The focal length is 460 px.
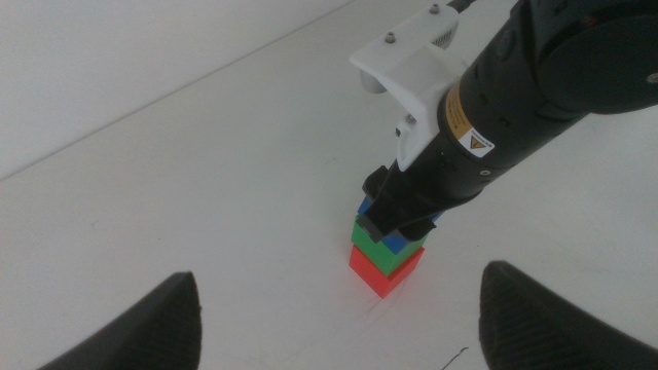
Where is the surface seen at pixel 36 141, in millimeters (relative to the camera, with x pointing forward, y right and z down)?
(554, -353, -54)

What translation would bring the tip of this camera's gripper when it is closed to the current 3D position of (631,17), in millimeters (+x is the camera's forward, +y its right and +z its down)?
(39, 97, -86)

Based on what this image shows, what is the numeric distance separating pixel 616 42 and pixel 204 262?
0.44 meters

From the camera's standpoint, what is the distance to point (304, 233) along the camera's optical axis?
0.53 meters

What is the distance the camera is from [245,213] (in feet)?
1.78

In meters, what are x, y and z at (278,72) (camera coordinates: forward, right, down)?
(0.666, -0.080, -0.164)

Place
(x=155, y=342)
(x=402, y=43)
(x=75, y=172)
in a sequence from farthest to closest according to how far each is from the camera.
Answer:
1. (x=75, y=172)
2. (x=402, y=43)
3. (x=155, y=342)

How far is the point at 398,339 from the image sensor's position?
1.504 ft

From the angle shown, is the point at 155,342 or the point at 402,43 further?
the point at 402,43

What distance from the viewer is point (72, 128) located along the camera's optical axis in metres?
0.58

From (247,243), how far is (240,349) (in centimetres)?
11.6

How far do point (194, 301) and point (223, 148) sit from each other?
1.627ft

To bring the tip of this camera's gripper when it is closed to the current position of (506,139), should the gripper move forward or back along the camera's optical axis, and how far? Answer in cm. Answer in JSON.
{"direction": "forward", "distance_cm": 10.6}

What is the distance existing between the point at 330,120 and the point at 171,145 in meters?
0.21

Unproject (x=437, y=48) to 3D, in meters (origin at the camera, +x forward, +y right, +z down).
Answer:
(0.282, 0.063, -0.084)

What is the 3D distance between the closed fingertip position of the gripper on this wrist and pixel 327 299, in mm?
374

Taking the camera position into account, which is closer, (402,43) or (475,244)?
(402,43)

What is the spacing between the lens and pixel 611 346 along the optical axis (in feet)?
0.25

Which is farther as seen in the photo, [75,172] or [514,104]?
[75,172]

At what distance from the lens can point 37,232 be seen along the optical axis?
0.53 meters

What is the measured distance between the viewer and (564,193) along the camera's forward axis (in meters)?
0.55

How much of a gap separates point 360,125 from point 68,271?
1.247 feet

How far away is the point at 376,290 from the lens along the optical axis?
0.48 m

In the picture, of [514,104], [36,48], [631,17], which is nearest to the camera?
[631,17]

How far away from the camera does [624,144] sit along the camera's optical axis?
1.934ft

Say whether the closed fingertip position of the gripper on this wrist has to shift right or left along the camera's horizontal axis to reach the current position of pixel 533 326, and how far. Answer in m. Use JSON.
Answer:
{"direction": "right", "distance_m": 0.035}

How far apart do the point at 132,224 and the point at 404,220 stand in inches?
14.09
